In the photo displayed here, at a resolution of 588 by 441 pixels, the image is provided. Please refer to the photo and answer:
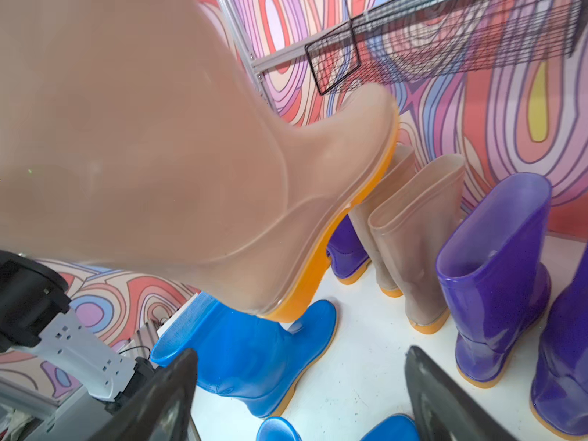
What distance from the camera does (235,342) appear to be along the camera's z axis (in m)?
0.35

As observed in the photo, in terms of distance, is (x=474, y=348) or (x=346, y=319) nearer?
(x=474, y=348)

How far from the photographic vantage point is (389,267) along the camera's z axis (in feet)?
1.22

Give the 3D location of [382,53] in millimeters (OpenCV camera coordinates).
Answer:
(203, -357, 556)

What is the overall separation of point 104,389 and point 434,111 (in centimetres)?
83.7

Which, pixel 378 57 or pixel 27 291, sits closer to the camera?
pixel 27 291

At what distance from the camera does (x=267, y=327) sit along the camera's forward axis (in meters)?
0.40

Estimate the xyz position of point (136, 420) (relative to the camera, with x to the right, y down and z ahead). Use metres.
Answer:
(-0.039, 0.046, 0.062)

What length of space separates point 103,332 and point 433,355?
0.86 metres

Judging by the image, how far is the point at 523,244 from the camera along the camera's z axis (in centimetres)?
24.2

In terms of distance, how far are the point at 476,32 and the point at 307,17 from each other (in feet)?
1.30

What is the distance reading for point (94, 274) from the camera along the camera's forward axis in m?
0.70

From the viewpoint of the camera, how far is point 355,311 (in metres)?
0.55

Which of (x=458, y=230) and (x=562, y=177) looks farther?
(x=562, y=177)

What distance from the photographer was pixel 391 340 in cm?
46.9

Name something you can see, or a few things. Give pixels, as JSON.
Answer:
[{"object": "beige rain boot", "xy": [153, 152]}]

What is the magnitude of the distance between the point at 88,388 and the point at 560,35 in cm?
93.7

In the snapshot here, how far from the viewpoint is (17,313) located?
0.33 meters
